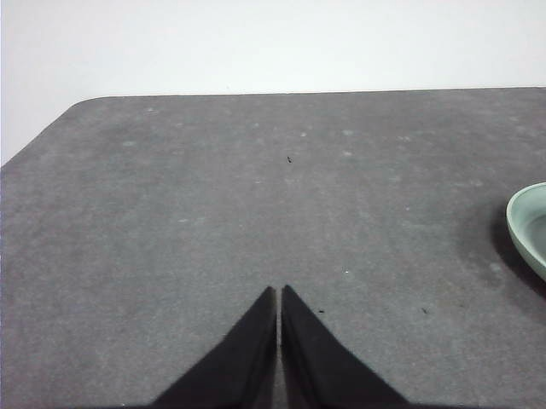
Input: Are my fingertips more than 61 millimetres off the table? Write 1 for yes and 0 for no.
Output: 1
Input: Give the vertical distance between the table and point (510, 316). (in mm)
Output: 0 millimetres
